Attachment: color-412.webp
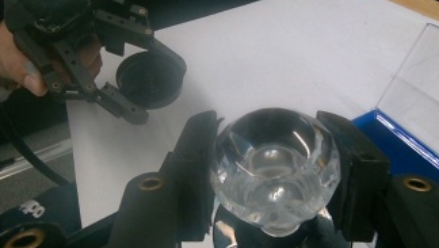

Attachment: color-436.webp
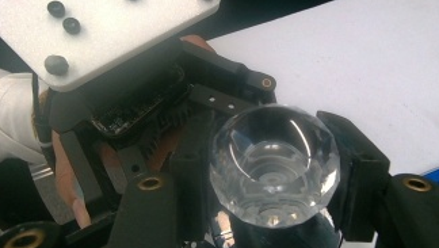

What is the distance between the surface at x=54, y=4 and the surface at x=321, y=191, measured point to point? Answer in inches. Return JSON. {"answer_in": 3.6}
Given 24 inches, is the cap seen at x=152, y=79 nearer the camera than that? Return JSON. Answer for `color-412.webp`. {"answer": true}
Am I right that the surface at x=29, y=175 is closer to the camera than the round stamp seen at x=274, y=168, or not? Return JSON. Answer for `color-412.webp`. {"answer": false}
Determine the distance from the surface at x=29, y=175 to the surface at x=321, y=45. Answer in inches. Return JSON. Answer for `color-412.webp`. {"answer_in": 48.6}
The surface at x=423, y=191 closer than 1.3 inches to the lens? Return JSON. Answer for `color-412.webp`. {"answer": false}
